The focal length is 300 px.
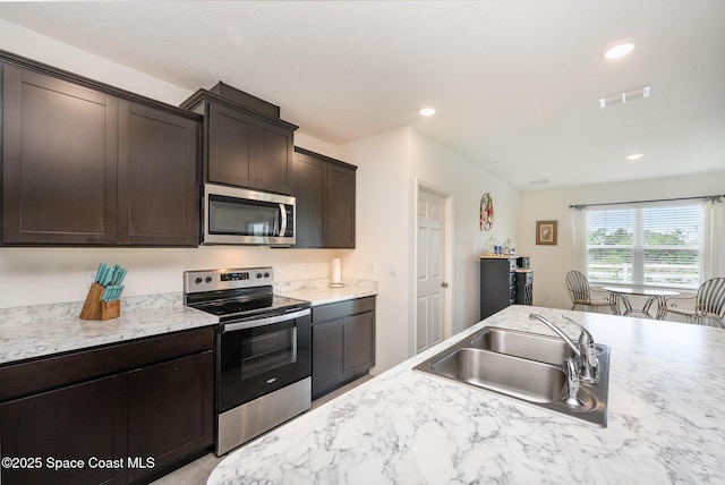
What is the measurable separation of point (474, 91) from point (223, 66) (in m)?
1.87

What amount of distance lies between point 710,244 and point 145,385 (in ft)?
24.2

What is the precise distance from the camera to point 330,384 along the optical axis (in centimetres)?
268

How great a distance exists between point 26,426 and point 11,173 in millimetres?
1196

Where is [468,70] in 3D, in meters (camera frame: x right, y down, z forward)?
(0.74, -1.20, 2.09)

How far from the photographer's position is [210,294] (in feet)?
7.97

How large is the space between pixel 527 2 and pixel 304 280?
2.80m

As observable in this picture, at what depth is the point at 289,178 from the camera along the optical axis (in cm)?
260

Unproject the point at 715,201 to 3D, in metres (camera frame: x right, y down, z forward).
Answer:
(5.53, -0.65, 4.68)

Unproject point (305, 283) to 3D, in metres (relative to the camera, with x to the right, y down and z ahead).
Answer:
(-0.62, 0.45, 3.25)

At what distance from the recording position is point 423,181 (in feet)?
10.5

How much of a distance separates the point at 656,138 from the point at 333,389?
4361 millimetres

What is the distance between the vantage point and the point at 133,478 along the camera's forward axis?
1604mm

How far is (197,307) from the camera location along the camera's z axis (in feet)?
7.43

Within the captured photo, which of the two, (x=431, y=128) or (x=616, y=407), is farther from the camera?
(x=431, y=128)

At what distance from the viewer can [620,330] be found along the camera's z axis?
5.81ft

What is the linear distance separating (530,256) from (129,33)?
22.8ft

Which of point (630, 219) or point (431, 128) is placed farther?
point (630, 219)

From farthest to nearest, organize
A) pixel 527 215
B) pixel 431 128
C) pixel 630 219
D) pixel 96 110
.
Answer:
pixel 527 215 → pixel 630 219 → pixel 431 128 → pixel 96 110

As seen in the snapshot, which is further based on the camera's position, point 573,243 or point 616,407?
point 573,243

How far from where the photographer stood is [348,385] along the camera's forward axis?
9.56 feet

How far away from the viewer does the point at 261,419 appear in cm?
212

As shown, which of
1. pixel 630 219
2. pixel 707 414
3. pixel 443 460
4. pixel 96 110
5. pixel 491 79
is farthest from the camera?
pixel 630 219
